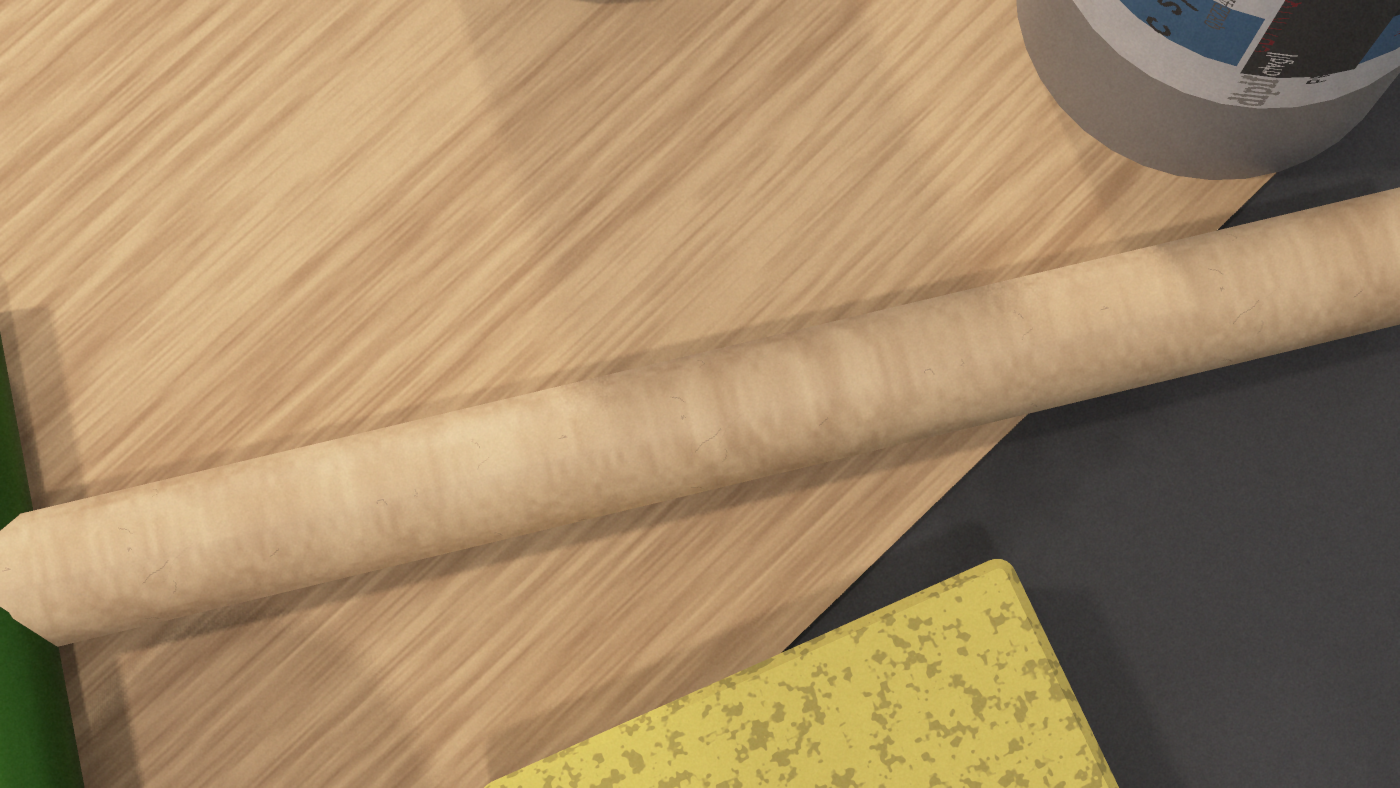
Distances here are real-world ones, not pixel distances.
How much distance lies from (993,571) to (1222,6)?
0.10 meters

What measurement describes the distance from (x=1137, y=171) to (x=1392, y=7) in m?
0.09

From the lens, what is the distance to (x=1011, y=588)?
0.41 m

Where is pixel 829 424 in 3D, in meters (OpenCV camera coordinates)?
(0.023, 0.005, 0.428)

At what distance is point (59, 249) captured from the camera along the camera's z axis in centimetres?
45.9

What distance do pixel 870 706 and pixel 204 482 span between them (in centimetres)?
12.3

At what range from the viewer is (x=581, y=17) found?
470mm

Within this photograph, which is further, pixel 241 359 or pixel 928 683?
pixel 241 359

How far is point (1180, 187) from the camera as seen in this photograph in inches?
18.20

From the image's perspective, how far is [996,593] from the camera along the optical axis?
16.20 inches

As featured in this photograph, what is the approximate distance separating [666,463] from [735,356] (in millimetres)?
23

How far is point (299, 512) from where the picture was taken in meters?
0.42

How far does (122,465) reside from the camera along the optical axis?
0.45 metres

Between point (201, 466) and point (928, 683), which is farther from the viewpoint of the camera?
point (201, 466)

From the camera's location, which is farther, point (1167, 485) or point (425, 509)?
point (1167, 485)

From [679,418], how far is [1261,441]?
11.2 cm

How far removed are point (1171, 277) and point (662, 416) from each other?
0.309ft

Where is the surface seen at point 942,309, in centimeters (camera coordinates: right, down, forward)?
(4.3, -1.5, 43.3)

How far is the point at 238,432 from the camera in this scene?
1.479ft

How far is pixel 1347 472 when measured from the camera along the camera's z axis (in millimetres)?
452

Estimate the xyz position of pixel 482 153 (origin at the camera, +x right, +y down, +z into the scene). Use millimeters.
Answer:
(-42, -46, 463)
